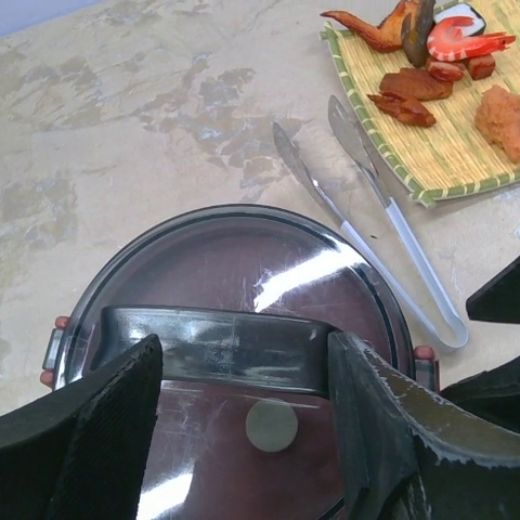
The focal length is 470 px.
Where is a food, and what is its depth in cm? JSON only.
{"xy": [498, 114], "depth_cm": 39.0}
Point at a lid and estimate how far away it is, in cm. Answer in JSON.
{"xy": [243, 455], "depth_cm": 17.9}
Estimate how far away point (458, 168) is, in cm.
40.5
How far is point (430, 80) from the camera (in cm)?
43.1
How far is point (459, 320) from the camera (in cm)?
36.1
